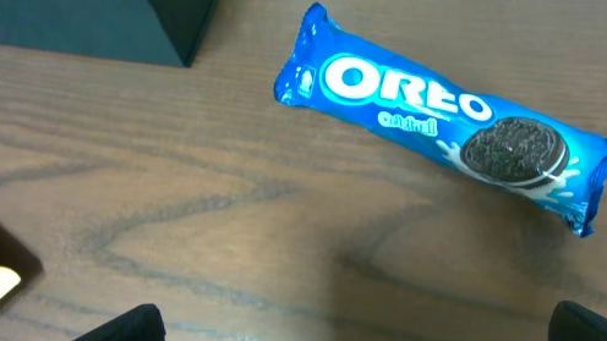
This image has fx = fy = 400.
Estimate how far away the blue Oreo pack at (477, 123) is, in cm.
20.1
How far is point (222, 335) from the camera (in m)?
0.191
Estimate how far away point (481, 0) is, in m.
0.279
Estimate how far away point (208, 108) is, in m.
0.243
